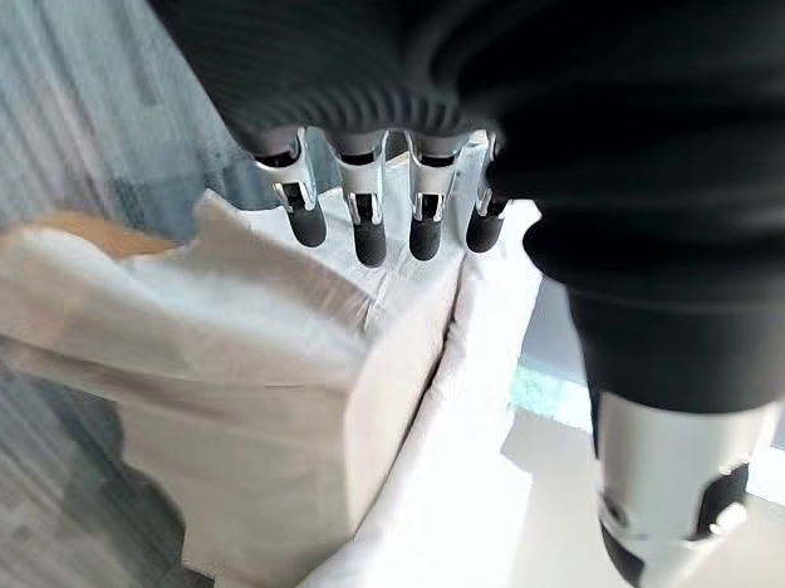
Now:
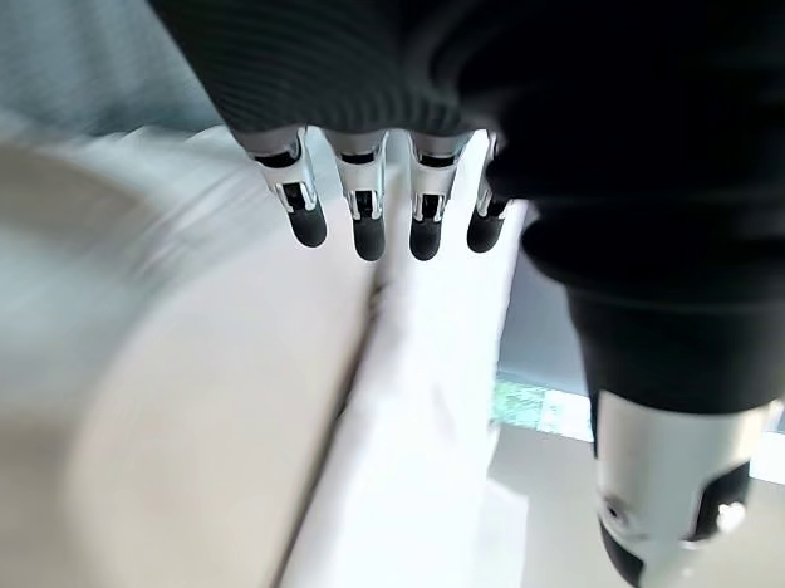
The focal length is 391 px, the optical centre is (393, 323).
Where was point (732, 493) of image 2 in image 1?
on the gripper
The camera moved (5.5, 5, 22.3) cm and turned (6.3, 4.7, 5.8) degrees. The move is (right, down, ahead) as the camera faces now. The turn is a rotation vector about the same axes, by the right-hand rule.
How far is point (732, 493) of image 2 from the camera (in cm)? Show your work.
Match in image 1: it moves with the camera, so can't triangulate
Depth ≈ 7.4 cm
